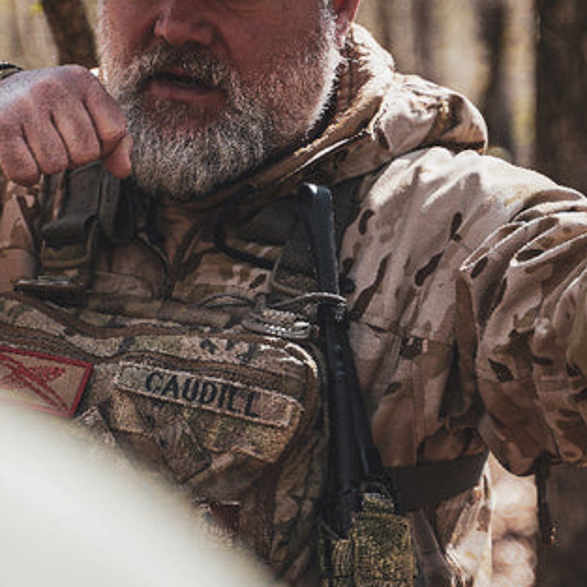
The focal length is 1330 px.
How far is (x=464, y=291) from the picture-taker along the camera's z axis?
93.0 inches

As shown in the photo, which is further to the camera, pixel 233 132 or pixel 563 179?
pixel 563 179

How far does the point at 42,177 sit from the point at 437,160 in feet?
2.53

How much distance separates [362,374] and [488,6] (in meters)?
7.30

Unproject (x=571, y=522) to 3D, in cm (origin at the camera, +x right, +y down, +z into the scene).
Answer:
(103, 85, 499)

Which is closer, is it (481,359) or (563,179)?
(481,359)

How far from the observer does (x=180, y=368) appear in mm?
2430

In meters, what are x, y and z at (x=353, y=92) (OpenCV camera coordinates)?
(0.13, -0.42, 2.78)

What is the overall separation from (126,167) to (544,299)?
76 cm

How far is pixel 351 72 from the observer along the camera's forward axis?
2831 mm

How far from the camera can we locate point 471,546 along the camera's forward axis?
2.63 meters

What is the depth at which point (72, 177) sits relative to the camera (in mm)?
2718

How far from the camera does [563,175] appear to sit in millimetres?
4732

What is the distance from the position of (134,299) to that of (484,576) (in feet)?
2.93

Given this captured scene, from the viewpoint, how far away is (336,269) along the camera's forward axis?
2462mm

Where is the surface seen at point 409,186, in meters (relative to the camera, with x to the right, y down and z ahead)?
(0.22, -0.21, 2.56)

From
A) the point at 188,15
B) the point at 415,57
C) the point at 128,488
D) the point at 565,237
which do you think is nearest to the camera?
the point at 128,488

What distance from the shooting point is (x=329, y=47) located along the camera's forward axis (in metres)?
2.77

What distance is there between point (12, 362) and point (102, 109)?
54cm

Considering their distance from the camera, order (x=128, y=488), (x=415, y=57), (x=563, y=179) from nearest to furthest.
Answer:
(x=128, y=488), (x=563, y=179), (x=415, y=57)

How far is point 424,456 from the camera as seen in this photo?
245 centimetres

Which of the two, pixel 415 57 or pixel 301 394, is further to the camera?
pixel 415 57

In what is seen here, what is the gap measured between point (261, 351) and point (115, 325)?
1.05 feet
